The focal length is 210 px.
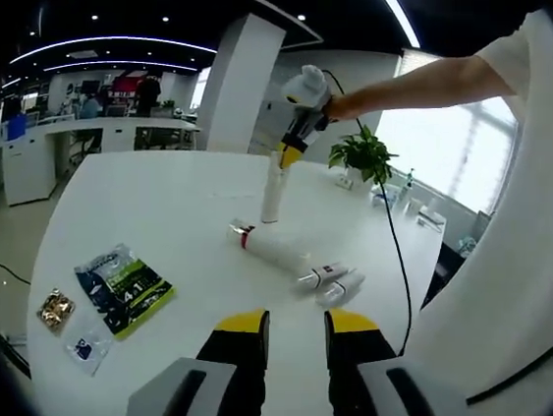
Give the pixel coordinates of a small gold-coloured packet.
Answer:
(56, 308)

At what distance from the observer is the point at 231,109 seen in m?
2.616

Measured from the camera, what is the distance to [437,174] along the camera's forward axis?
6.038ft

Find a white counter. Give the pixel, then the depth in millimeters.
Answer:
[166, 222], 404 millimeters

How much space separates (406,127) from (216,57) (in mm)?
2877

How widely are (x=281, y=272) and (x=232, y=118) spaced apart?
2788 mm

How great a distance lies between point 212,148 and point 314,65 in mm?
2164

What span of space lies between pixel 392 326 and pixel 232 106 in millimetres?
2949

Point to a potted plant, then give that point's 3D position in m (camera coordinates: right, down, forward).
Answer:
(363, 152), at (0.460, -0.298, 1.011)

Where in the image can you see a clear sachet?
[89, 344]

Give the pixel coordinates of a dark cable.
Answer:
(398, 248)

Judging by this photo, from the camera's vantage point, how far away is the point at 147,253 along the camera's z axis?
1.005 ft

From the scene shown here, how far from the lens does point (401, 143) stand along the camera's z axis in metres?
2.133

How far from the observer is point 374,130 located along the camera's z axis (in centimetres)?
233.0

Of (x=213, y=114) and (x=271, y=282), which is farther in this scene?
(x=213, y=114)

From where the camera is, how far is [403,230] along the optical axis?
0.750 m

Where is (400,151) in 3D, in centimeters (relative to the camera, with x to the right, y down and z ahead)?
(149.6, -70.5, 215.5)

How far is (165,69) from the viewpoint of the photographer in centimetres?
446.9

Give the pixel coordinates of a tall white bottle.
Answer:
(273,194)

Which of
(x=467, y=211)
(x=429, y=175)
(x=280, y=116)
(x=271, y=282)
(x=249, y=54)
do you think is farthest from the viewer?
(x=280, y=116)

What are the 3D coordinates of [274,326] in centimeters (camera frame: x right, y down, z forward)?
(-0.5, 16.0, 25.1)

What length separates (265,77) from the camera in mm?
2624

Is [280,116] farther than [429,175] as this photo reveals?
Yes
